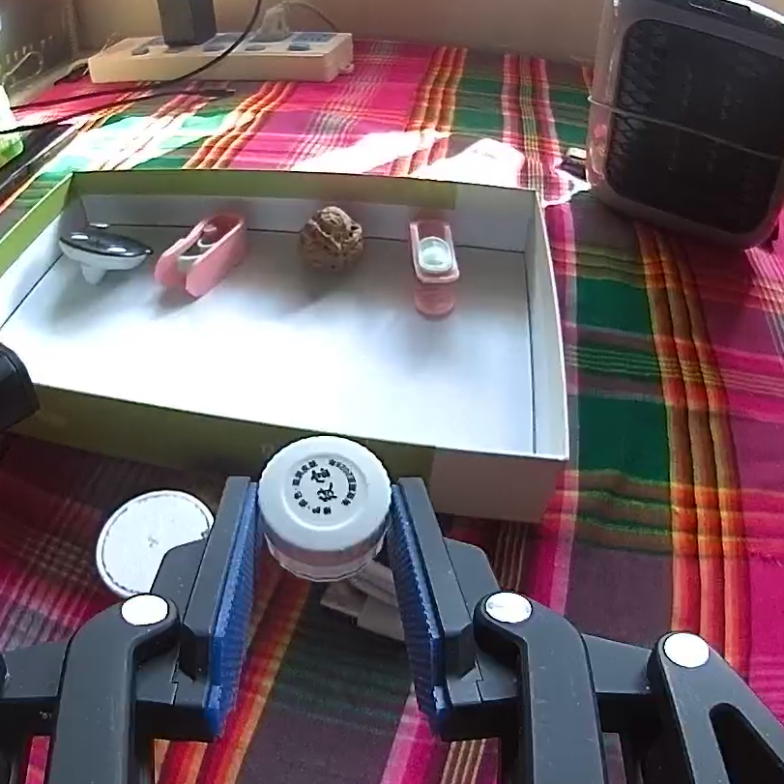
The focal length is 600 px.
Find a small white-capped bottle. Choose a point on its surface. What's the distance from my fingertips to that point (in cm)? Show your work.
Where the fingertips would meet: at (322, 509), depth ≈ 12.9 cm
Small white-capped bottle: at (325, 496), depth ≈ 11.4 cm
Forward = object depth - fingertip depth = 11.4 - 12.9 = -1.5 cm
Right of the fingertips ≈ 0.0 cm
Down from the fingertips ≈ -0.7 cm
Straight-line distance = sqrt(forward^2 + right^2 + down^2) = sqrt((-1.5)^2 + 0.0^2 + (-0.7)^2) = 1.7 cm
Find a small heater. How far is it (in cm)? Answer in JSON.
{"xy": [700, 114], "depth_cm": 22.9}
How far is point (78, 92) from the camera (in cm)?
51.3
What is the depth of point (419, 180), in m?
0.26
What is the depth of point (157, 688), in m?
0.07
